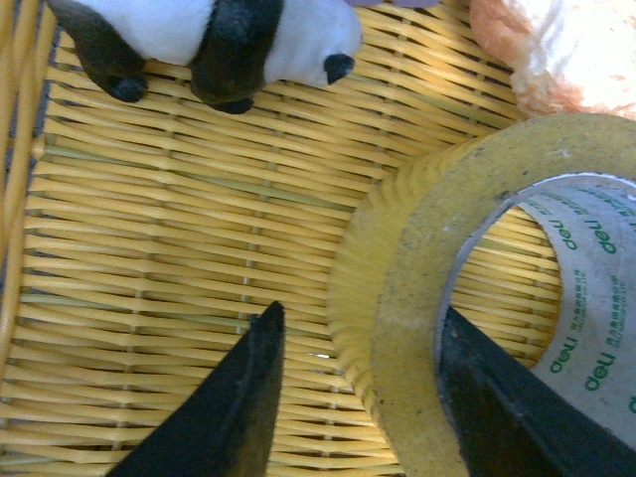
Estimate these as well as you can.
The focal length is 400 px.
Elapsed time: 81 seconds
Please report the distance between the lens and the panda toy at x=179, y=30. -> 0.088 m
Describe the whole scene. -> A woven, straw-coloured surface fills the view, with a large roll of tape lying on the right and a black-and-white panda figure at the top left. A pale pinkish-orange object is partly visible at the top right. Two dark, blurry gripper fingers reach in from the bottom edge.
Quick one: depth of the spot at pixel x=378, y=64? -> 0.135 m
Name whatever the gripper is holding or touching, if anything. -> Nothing clearly held; one finger overlaps the tape roll.
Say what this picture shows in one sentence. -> A roll of clear yellowish tape and a small black-and-white panda figure sit on a woven wicker surface, with dark gripper fingers in the foreground.
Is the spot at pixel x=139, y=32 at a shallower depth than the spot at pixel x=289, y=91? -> yes
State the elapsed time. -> The elapsed time is 81 seconds.
